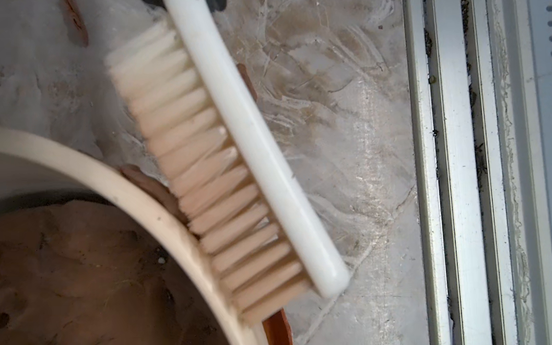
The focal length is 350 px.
Q: Guess how far the point at (327, 331) is from the lens.
(A) 82.6cm
(B) 25.3cm
(C) 37.5cm
(D) 55.7cm
A: (B)
Q: What is the depth value of the point at (124, 25)?
(A) 16.3cm
(B) 5.3cm
(C) 28.6cm
(D) 9.3cm
A: (C)
Q: Measure the point at (374, 102) to the point at (250, 22), straight line.
(A) 7.2cm
(B) 11.4cm
A: (B)
Q: What's the camera's distance to the point at (248, 48)?
(A) 50.9cm
(B) 89.2cm
(C) 29.0cm
A: (C)
Q: Guess how far the point at (57, 66) is from the lens.
(A) 27.5cm
(B) 185.4cm
(C) 98.2cm
(D) 52.0cm
A: (A)
Q: From this vantage point, how far off is the point at (250, 22)?
(A) 6.9cm
(B) 14.3cm
(C) 29.5cm
(D) 60.7cm
A: (C)
Q: What's the range from the camera to the point at (11, 2)?
(A) 19.1cm
(B) 12.9cm
(C) 28.3cm
(D) 8.7cm
A: (C)
Q: camera to the point at (374, 102) distance pls
(A) 29.0cm
(B) 59.2cm
A: (A)
